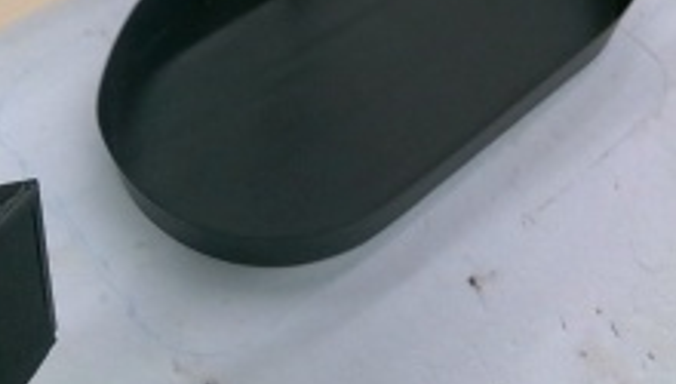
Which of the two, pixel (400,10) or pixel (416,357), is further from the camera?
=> pixel (400,10)
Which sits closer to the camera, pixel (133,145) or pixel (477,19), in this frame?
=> pixel (133,145)
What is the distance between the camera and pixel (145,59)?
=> around 0.313 meters
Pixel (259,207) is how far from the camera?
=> around 0.289 meters
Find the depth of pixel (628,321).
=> around 0.281 meters
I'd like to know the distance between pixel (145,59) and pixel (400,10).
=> around 0.134 meters
